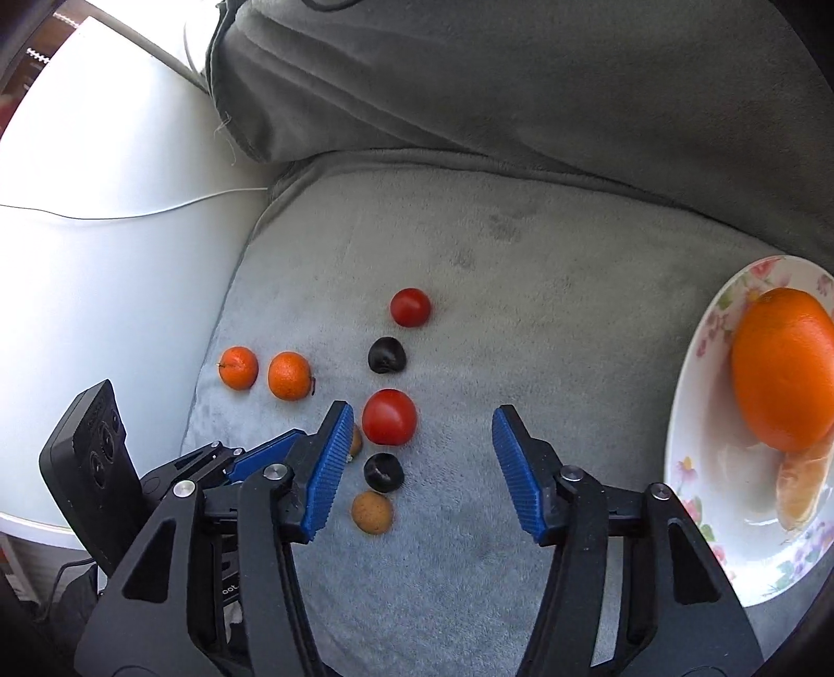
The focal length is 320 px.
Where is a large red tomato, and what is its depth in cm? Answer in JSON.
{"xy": [389, 417], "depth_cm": 17.1}
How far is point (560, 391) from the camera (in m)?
0.152
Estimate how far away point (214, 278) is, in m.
0.330
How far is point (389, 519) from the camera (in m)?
0.165
